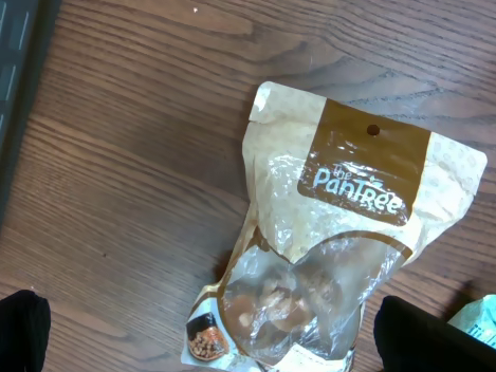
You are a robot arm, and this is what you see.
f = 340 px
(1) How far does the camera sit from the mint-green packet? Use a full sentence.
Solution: From where the picture was taken, the mint-green packet is about 0.225 m away.
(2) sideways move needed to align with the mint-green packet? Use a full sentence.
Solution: Measured left/right from the fingertips, the mint-green packet sits 0.180 m right.
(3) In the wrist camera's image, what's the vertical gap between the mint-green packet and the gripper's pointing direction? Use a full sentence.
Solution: In the end effector frame, the vertical misalignment between the approach axis and the mint-green packet is 0.104 m down.
